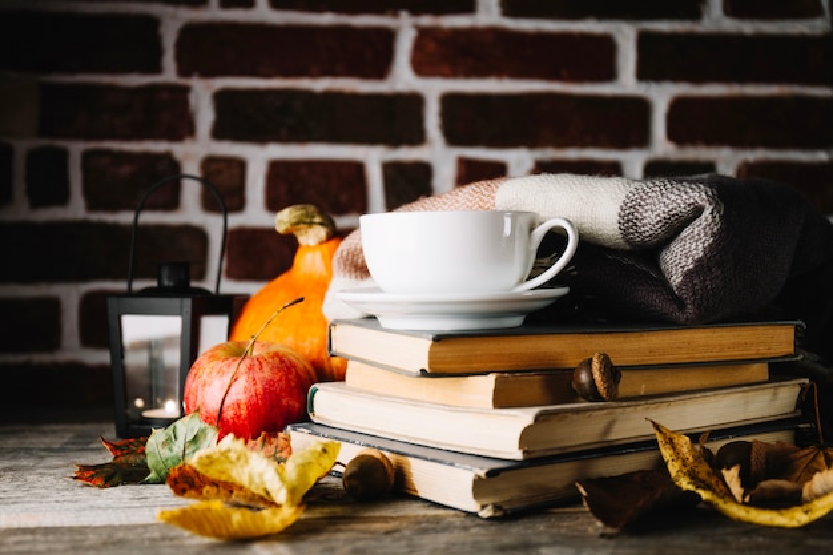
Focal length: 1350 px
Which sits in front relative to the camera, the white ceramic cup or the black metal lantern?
the white ceramic cup
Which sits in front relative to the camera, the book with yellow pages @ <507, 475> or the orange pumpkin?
the book with yellow pages
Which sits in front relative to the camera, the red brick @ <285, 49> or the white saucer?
the white saucer
